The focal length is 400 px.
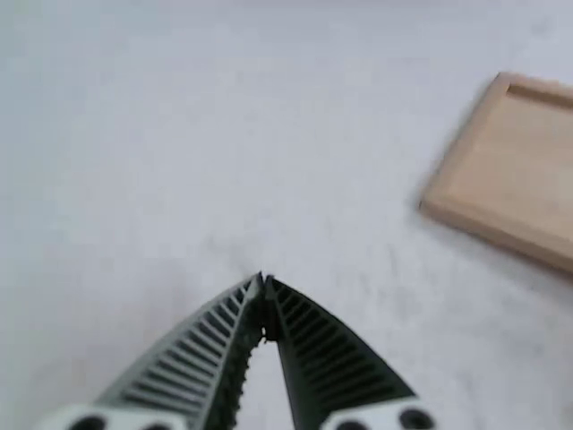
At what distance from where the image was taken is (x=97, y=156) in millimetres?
247

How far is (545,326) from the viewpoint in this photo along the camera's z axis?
0.170 meters

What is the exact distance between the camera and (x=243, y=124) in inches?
9.90

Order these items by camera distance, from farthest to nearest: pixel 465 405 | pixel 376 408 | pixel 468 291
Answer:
pixel 468 291
pixel 465 405
pixel 376 408

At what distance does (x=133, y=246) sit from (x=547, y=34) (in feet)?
0.978

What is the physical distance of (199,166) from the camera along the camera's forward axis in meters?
0.237

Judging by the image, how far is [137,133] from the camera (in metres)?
0.255

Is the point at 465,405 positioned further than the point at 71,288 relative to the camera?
No

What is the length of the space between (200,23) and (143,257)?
0.199m

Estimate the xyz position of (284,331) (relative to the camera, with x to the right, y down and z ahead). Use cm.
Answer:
(-0.1, 3.0, 10.3)

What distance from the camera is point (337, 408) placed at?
8.1 cm

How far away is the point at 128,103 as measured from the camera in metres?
0.270

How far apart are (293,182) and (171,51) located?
152mm

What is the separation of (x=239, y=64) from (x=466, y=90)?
0.149 m

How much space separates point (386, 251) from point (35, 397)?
0.558ft

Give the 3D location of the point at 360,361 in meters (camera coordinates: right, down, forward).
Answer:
(0.017, 0.033, 0.092)

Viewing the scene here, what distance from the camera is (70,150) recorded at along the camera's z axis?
252 millimetres

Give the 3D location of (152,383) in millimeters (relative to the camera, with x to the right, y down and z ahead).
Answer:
(-27, 34, 83)

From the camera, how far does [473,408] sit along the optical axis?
0.157 m

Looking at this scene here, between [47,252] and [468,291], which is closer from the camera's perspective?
[468,291]

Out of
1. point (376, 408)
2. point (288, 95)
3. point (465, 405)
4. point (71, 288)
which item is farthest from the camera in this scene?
point (288, 95)

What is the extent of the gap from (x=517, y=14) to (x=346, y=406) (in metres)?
0.313

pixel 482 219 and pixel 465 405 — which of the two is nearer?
pixel 465 405
